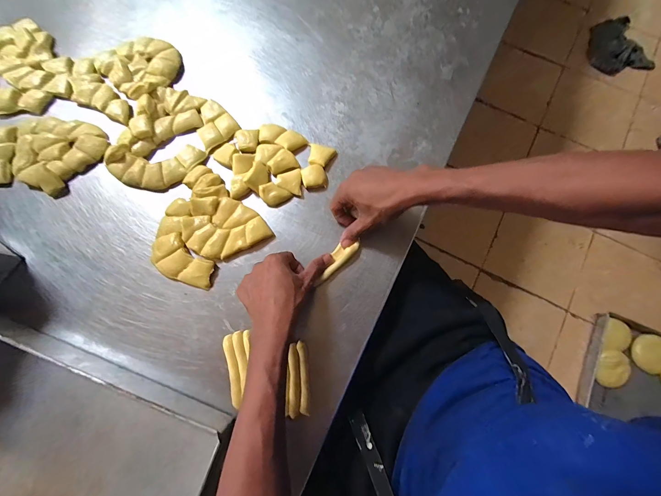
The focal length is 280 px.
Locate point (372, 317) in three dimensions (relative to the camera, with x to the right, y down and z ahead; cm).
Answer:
(6.3, 10.4, 42.5)

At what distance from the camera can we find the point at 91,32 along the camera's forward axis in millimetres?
539

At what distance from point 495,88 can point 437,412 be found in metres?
1.97

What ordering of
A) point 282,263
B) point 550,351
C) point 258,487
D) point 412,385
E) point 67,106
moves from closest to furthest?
point 258,487 → point 282,263 → point 412,385 → point 67,106 → point 550,351

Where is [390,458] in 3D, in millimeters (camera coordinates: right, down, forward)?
(83, 294, 396)

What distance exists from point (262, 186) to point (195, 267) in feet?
0.52

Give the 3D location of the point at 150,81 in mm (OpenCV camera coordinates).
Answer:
(-308, -286, 487)

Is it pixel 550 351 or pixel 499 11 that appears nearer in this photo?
pixel 499 11

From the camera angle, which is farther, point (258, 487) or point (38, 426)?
point (38, 426)

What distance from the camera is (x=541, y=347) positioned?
1178 millimetres

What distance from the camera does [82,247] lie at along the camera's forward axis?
0.45 metres

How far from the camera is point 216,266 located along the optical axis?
1.428ft

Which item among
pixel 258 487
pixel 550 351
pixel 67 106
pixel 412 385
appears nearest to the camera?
pixel 258 487

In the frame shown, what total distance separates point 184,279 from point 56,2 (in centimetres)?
61.7

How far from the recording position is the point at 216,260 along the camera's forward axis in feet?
1.43

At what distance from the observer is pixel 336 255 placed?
433 mm

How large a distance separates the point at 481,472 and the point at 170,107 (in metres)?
0.65

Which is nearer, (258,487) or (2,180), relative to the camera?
(258,487)

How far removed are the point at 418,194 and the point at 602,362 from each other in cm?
139.0

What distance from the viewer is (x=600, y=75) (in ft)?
4.61

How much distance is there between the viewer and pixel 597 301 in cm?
117.8

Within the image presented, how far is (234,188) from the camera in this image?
453mm

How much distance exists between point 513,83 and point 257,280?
6.579 ft
